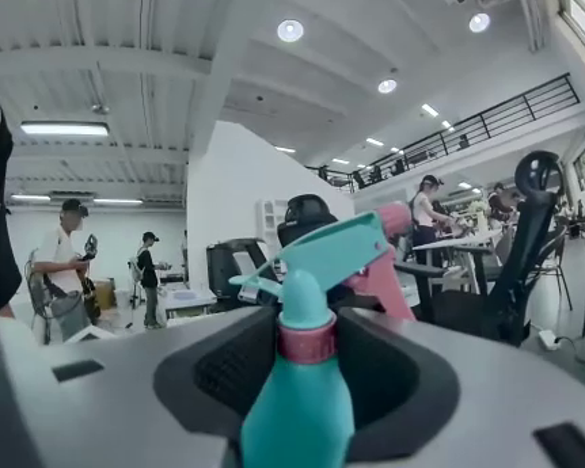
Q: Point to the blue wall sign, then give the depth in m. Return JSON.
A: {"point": null, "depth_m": null}
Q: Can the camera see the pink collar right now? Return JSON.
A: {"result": true}
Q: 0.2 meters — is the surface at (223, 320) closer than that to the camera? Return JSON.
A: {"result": true}
